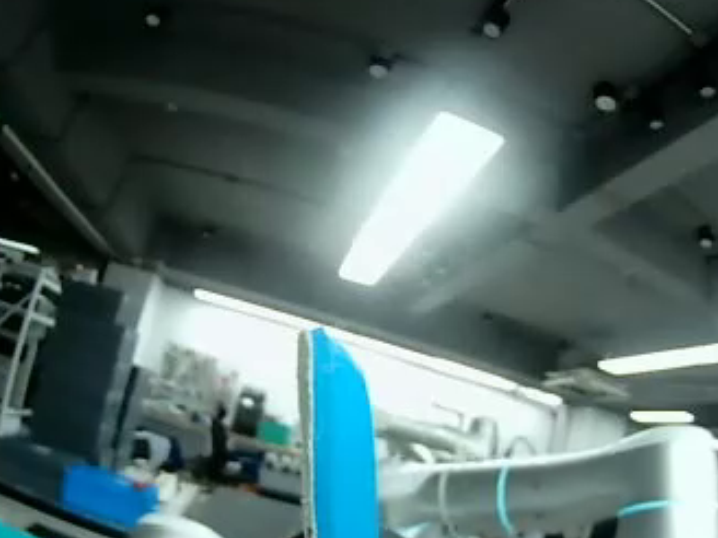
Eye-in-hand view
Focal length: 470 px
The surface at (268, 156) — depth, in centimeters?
about 322.5 cm
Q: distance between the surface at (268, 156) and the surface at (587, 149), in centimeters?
about 210.3 cm
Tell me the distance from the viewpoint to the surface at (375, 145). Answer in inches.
about 112.4 in
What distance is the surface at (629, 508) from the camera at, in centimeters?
about 36.4 cm
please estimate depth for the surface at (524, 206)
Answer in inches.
about 112.3 in
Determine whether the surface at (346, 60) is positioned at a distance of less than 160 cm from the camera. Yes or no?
no
